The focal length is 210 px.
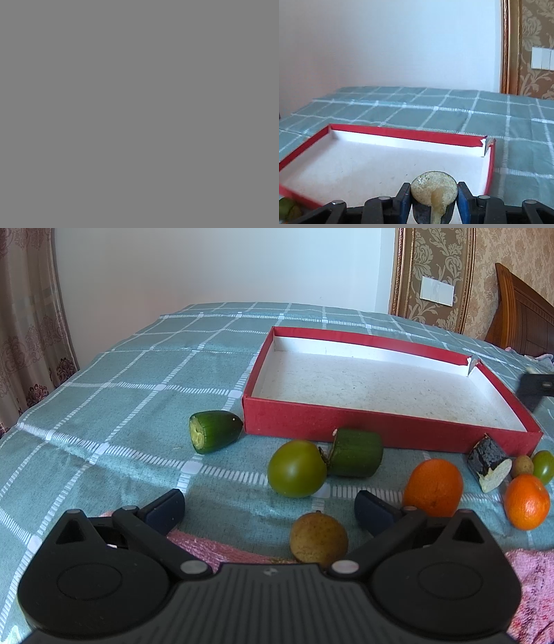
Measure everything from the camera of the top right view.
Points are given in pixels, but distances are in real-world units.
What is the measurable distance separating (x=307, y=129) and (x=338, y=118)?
0.297 feet

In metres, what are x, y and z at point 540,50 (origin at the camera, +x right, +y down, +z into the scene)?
(0.492, -0.265, 0.735)

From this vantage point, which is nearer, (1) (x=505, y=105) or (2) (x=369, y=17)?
(1) (x=505, y=105)

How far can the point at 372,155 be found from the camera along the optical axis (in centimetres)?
35.4

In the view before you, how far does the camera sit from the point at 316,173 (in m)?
0.316

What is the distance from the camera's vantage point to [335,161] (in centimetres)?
34.6

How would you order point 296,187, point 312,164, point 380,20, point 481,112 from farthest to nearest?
1. point 380,20
2. point 481,112
3. point 312,164
4. point 296,187

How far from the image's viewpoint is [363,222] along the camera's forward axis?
0.070 metres

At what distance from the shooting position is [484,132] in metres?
0.407

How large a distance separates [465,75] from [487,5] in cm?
32.9

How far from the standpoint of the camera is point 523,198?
0.761 feet

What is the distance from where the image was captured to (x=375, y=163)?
0.334 metres

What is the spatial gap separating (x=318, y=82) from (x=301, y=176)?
80.4 cm

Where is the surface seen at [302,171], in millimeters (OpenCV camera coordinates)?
(-202, 97, 325)

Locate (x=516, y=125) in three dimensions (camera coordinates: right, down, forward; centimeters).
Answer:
(21.5, 2.5, 42.3)

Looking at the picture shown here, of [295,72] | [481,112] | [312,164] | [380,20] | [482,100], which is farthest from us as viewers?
[295,72]

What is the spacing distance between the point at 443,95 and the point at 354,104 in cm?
27.1

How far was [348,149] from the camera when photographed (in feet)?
1.246

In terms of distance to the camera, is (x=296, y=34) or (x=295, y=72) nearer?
(x=296, y=34)

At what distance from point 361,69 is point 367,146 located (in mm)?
658

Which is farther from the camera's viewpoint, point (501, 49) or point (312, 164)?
point (501, 49)

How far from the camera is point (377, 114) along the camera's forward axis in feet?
1.766

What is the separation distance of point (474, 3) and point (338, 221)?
0.915 metres
